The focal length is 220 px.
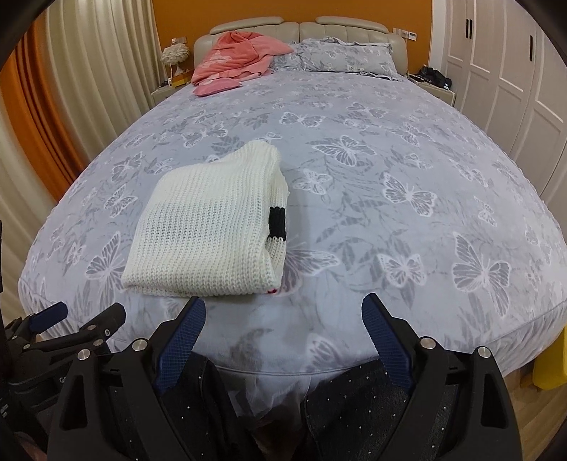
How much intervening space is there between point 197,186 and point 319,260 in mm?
200

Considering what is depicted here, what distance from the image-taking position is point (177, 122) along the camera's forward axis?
713 millimetres

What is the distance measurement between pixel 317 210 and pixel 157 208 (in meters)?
0.24

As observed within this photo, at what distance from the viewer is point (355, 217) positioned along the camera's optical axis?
331 millimetres

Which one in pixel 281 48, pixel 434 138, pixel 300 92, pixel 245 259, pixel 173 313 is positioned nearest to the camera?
pixel 245 259

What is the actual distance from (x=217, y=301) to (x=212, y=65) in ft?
5.16

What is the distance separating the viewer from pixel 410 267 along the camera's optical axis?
26.6 cm

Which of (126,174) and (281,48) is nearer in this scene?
(126,174)

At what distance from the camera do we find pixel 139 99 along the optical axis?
146.1 centimetres

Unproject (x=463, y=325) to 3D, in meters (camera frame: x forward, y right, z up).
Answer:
(0.198, 0.235, -0.120)

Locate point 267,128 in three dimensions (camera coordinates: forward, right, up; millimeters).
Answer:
(567, -44, 280)

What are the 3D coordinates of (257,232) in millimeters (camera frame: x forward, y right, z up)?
(228, -27, -2)

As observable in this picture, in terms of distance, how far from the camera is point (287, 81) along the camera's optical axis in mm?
997

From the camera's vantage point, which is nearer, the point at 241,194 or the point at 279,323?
the point at 279,323

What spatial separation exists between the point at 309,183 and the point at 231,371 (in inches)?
12.50

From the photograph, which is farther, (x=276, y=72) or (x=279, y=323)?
(x=276, y=72)

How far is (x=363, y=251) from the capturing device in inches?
11.39

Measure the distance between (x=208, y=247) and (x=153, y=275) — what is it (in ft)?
0.26

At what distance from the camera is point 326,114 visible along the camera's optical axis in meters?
0.62

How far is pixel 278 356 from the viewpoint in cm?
21.1

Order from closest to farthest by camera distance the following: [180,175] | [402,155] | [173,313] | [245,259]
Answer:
1. [245,259]
2. [173,313]
3. [180,175]
4. [402,155]

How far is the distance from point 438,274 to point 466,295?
0.187 ft

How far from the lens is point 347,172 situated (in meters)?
0.41
